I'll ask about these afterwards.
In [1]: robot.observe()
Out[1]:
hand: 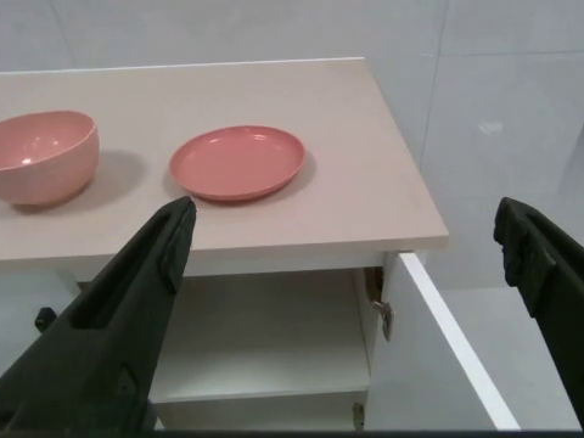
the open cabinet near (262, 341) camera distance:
72.5cm
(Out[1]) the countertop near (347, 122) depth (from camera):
60.1cm
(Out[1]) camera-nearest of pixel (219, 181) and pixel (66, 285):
Pixel (66, 285)
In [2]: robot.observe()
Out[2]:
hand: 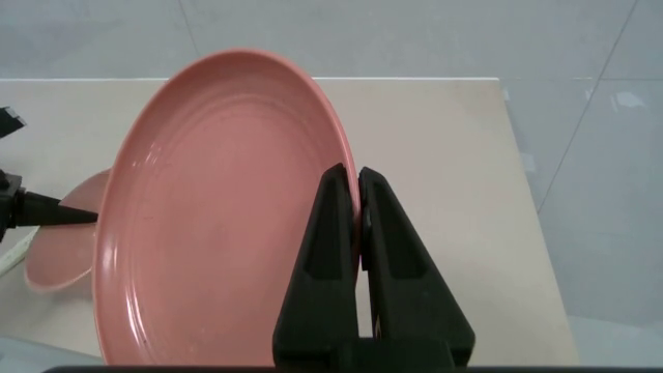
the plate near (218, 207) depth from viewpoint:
17.2cm
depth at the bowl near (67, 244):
36.6cm
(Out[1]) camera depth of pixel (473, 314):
115.6cm
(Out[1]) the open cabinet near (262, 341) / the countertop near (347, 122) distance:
41.3cm
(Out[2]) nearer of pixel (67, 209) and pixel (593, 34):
Pixel (67, 209)
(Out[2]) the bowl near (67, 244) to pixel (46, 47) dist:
76.9cm
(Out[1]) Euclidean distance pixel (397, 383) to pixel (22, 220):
47.8cm
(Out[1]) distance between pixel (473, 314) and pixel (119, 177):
105.0cm
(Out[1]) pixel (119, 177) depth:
52.4cm
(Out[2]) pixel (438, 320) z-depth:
6.9cm
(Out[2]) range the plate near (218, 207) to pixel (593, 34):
65.2cm
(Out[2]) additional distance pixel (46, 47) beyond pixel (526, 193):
44.5cm
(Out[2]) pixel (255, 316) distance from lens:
14.8cm
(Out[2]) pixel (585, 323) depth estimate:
97.5cm
